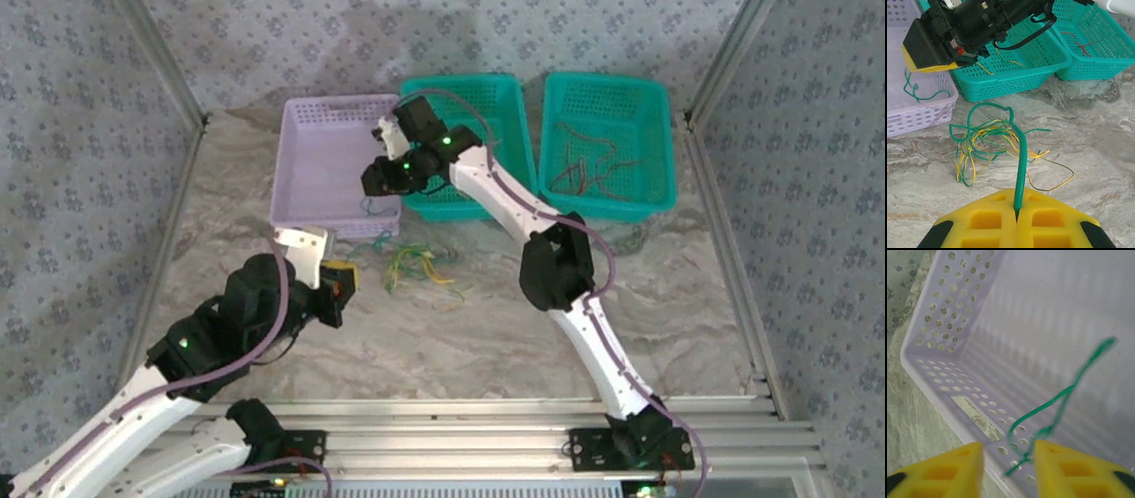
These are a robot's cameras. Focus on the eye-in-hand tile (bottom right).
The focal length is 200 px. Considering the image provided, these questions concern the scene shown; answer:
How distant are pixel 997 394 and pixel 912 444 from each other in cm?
21.5

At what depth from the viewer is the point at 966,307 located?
0.258m

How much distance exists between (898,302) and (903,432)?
0.296m

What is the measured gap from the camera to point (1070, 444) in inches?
7.51

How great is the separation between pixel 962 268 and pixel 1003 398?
0.515 feet

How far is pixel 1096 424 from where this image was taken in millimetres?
179

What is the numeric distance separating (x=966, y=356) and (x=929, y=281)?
0.349 feet

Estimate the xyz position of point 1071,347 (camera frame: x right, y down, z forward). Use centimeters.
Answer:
(5.9, -2.6, 19.8)

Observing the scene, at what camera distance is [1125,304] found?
0.173 meters

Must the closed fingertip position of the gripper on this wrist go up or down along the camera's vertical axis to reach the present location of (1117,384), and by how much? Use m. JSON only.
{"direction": "up", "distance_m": 0.027}

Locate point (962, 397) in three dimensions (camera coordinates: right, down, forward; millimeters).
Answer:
(-51, 25, 212)

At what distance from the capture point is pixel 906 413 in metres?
0.369

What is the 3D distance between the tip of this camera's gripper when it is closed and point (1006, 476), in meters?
0.054

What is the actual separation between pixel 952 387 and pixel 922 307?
0.311 ft

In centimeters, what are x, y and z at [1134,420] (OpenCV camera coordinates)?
(9.8, 3.7, 16.2)

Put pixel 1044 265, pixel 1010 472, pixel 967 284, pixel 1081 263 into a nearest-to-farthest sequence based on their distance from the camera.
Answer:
pixel 1010 472, pixel 1081 263, pixel 1044 265, pixel 967 284

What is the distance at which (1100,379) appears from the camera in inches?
7.08

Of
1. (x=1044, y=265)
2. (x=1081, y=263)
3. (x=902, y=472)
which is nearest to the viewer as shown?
(x=902, y=472)

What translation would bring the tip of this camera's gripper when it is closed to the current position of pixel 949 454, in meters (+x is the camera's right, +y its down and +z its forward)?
(-0.023, -0.005, -0.017)

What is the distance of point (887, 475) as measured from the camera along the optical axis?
0.392 m

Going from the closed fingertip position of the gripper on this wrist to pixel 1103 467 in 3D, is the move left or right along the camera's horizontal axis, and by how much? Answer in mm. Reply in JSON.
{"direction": "right", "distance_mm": 31}

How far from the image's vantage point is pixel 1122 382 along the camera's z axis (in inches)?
6.67

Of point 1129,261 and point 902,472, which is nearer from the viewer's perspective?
point 902,472

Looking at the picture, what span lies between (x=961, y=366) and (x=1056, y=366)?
0.448 feet

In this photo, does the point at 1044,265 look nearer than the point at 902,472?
No

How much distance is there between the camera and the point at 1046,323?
8.51 inches
